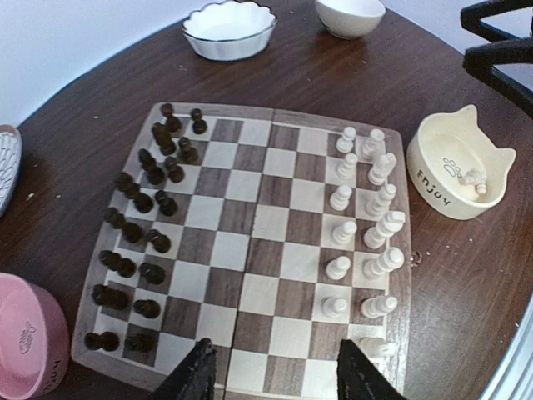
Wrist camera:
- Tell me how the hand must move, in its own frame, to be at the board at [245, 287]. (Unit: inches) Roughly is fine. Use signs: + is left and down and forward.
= [1, 2, 4]
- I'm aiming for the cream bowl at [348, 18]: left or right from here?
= right
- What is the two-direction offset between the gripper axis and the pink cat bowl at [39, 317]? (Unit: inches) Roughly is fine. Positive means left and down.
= [8, 3]
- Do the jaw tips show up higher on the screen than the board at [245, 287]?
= no
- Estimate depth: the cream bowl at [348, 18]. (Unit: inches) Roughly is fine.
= 14
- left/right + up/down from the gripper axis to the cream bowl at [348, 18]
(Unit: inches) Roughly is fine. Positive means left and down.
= [-4, -8]
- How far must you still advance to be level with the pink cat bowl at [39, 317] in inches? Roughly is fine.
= 2
